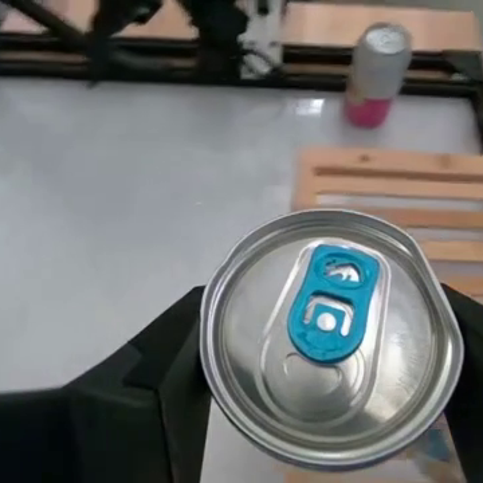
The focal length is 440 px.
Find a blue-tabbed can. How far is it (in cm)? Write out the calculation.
Location: (328, 337)
Opposite edges: (268, 224), (385, 458)
Size in the image = √((385 − 268)² + (458 − 224)²) = 262 px
Actual size ≈ 5.1 cm
Distance from the camera = focal length × actual size / size in the image = 440 × 5.1 / 262 = 8.6 cm
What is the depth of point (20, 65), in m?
0.628
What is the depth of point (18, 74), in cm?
63.4
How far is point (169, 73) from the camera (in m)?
0.622
